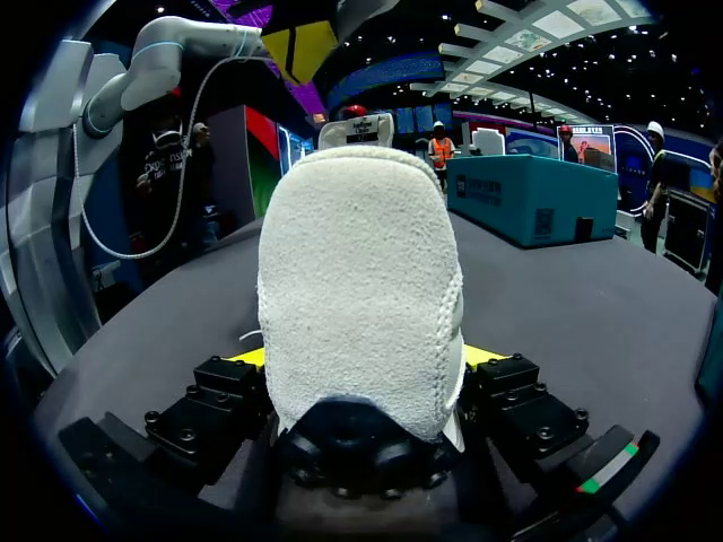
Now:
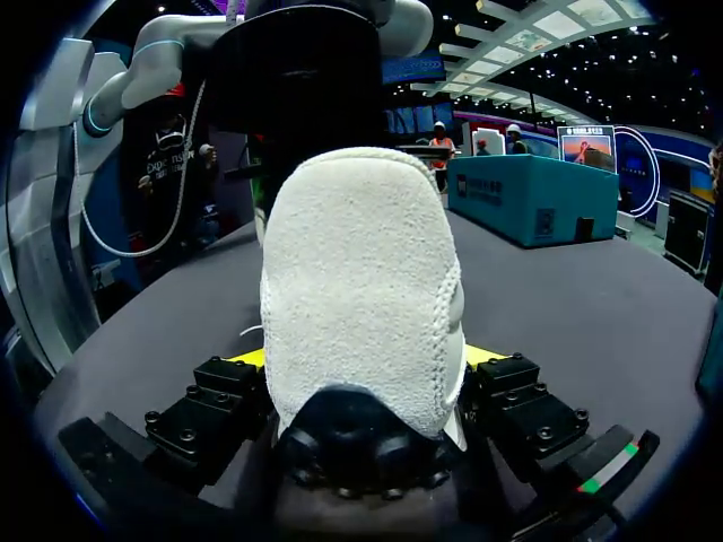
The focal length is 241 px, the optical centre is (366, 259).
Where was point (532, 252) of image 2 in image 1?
[531, 252]
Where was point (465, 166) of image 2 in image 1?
[465, 166]
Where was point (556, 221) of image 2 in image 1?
[555, 221]
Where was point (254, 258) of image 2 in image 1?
[252, 258]
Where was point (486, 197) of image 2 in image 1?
[485, 197]
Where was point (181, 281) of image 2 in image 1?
[181, 282]
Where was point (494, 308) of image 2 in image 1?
[492, 308]
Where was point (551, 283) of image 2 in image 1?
[550, 283]
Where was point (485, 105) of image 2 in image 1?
[484, 105]
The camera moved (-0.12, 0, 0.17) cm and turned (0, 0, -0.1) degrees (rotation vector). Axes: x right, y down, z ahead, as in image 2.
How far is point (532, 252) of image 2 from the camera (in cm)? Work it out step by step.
In image 1: (531, 252)
Lens distortion: too large to triangulate
Depth by eye: about 29.4 cm
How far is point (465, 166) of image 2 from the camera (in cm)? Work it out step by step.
In image 1: (465, 166)
Lens distortion: too large to triangulate
Depth by eye: about 47.7 cm
